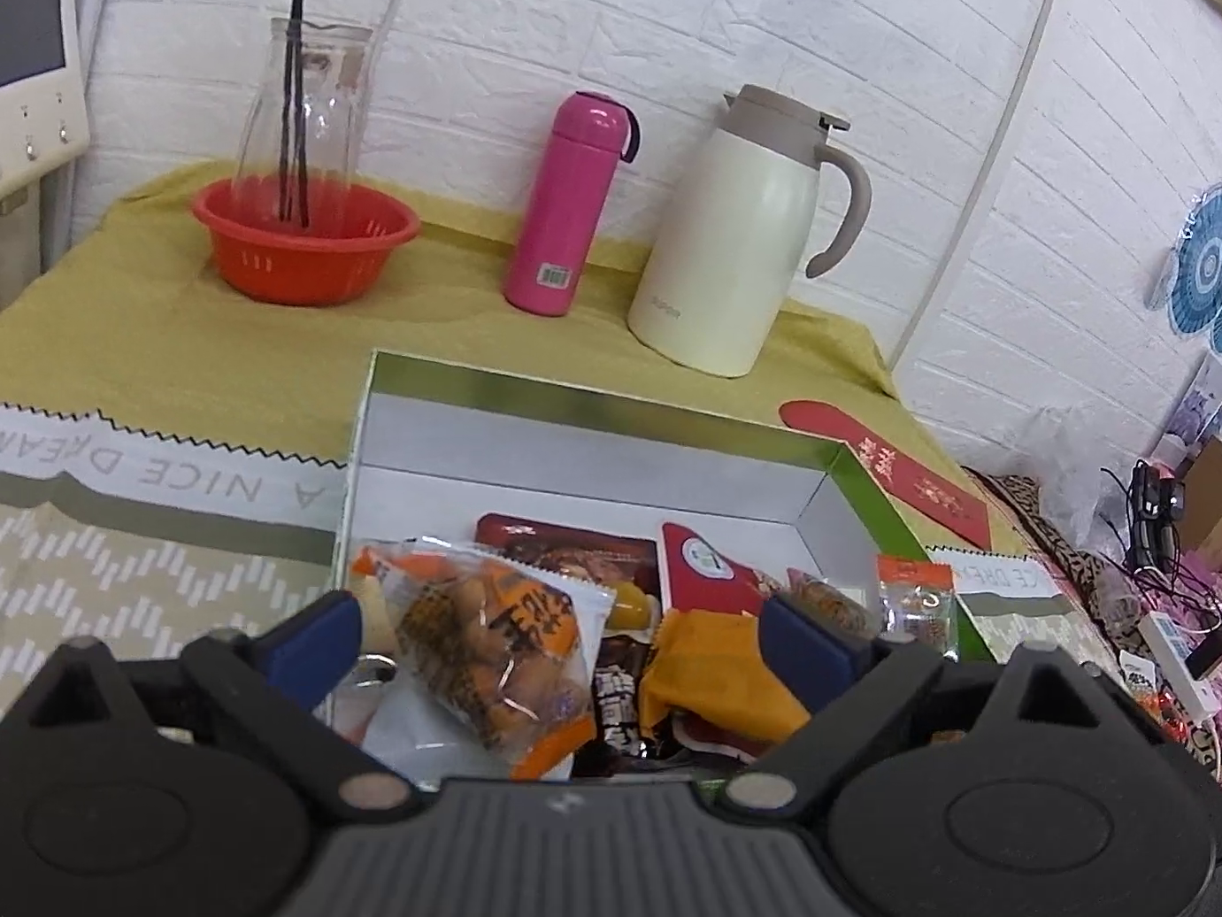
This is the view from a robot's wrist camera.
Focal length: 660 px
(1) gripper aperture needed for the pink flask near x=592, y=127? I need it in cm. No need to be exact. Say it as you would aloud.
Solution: six centimetres
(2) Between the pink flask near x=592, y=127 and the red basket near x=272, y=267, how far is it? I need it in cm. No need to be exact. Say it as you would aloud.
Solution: twenty-eight centimetres
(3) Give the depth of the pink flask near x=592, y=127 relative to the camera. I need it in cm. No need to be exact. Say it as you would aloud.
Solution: fifty centimetres
